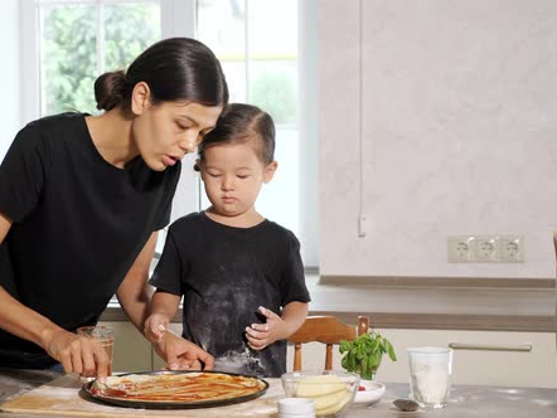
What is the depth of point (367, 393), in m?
1.646
